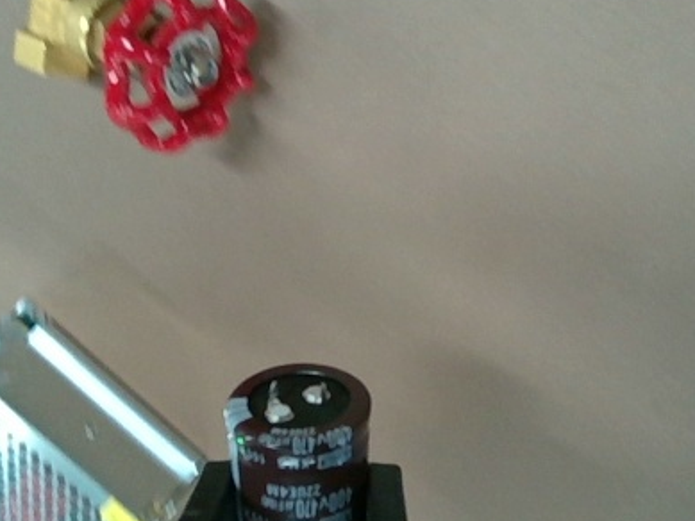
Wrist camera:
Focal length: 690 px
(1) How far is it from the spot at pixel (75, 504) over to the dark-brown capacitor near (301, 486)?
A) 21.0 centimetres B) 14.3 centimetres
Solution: B)
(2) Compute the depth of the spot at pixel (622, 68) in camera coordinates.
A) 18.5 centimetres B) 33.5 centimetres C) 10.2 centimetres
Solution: A)
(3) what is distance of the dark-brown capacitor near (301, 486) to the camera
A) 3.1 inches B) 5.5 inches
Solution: B)
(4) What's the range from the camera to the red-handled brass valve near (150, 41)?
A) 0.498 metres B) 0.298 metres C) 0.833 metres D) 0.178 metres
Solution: D)
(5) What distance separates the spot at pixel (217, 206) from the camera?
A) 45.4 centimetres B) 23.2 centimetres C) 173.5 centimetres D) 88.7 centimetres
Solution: B)
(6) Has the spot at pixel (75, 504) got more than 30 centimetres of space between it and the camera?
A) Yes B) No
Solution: B)
